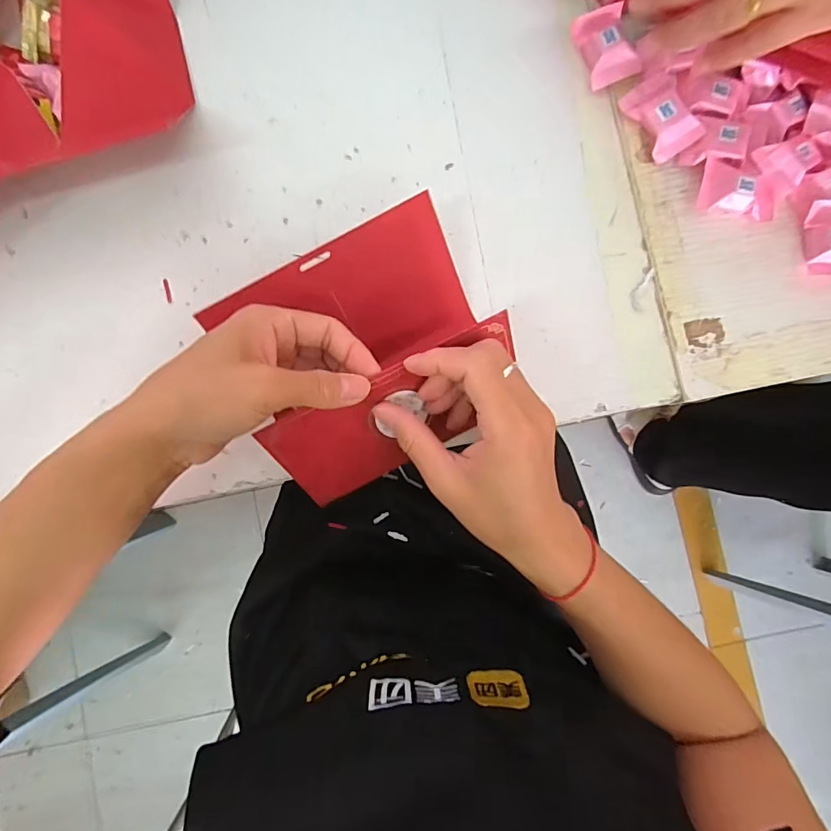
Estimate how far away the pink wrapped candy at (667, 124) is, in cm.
32.4
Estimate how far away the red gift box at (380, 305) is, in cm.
29.1
